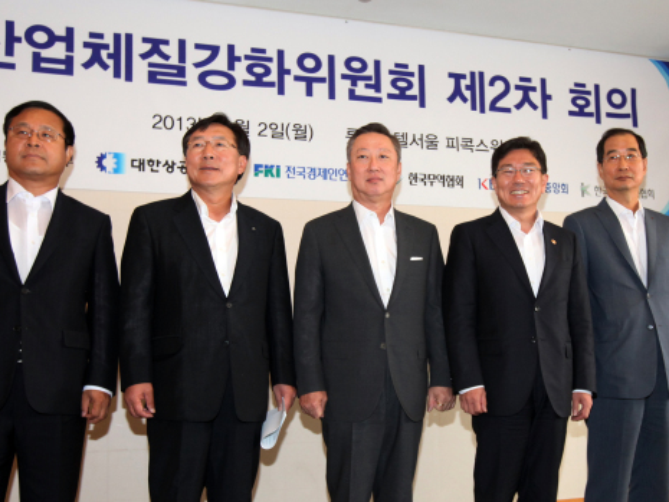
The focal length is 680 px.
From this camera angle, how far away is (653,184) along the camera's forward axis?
4785 millimetres

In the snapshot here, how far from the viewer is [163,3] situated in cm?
408

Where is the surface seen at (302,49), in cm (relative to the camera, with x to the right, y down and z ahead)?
(-20, -127, 427)

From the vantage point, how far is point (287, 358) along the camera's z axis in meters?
2.55

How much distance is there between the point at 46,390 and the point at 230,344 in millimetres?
617

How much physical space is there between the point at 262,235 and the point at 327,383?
24.3 inches

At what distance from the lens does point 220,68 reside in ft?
13.5

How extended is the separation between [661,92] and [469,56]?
60.5 inches

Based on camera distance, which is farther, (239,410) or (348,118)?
(348,118)

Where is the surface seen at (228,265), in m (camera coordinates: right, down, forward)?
(-0.40, 0.05, 2.54)

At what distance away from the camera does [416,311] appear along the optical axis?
2606 mm

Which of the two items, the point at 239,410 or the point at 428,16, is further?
the point at 428,16

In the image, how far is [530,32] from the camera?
181 inches

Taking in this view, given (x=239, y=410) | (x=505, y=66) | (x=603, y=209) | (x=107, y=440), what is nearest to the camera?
(x=239, y=410)

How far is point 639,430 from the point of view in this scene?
9.48 feet

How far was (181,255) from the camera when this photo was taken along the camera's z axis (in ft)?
8.04

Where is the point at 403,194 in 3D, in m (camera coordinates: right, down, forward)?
(0.44, -0.36, 4.31)

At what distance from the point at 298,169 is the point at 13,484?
2.33m

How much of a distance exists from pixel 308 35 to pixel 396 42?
23.4 inches

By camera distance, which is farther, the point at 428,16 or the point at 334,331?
the point at 428,16

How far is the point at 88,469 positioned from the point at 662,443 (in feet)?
9.53

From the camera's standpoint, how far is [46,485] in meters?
2.25

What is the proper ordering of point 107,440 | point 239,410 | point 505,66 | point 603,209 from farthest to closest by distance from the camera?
point 505,66
point 107,440
point 603,209
point 239,410
